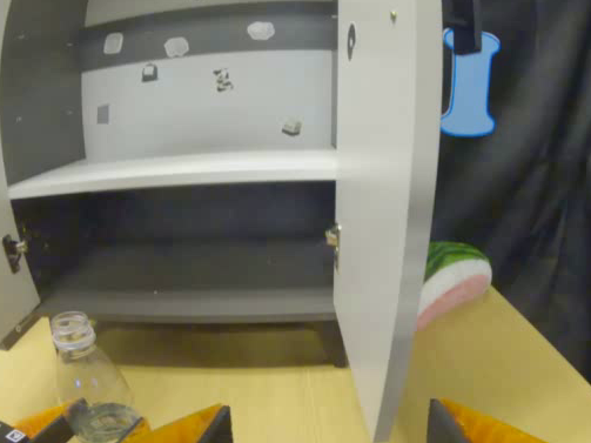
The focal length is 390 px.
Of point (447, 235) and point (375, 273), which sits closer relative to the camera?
point (375, 273)

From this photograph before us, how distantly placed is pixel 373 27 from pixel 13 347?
2.513 ft

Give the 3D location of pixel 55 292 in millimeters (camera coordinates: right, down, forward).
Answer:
(-400, 120, 516)

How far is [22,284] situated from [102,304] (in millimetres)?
137

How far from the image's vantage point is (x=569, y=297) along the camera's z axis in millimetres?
823

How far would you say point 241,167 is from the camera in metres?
0.428

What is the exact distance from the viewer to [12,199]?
0.420 meters

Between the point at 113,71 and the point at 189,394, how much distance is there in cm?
65.8

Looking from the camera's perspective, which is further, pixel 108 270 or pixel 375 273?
pixel 108 270

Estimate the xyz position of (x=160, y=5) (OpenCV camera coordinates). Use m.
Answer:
(-0.270, -0.484, 0.579)

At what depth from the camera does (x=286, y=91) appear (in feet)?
2.137

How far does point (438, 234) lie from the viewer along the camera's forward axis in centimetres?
80.7

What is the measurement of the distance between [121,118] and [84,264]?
1.045ft

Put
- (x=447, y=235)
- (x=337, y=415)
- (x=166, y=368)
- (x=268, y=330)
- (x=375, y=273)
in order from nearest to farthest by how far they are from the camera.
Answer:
(x=375, y=273)
(x=337, y=415)
(x=166, y=368)
(x=268, y=330)
(x=447, y=235)

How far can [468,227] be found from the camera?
79.9 cm

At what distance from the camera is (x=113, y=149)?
0.658 meters

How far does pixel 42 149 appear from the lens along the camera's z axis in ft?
1.678

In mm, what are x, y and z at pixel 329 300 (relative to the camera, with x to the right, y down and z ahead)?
(46, 122, 502)

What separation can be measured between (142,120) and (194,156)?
203 millimetres

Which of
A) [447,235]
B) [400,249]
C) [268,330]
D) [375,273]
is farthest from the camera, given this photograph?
[447,235]

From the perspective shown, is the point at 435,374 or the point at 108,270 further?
the point at 108,270

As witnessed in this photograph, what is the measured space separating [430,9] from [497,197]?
0.740 metres

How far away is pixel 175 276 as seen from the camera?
567 millimetres
